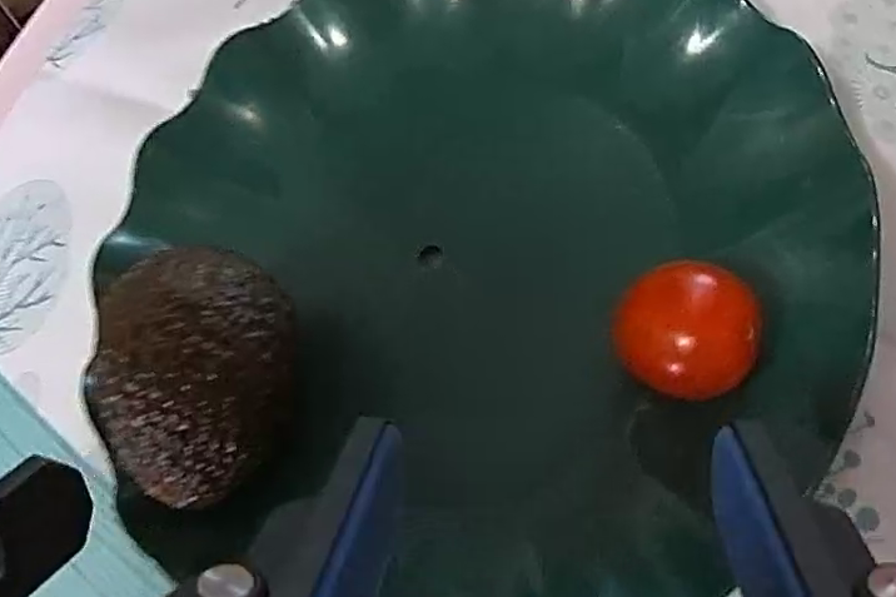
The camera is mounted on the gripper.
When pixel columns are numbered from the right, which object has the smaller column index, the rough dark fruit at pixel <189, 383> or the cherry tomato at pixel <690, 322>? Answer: the cherry tomato
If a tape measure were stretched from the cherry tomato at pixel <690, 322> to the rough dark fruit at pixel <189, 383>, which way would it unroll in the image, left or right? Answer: left
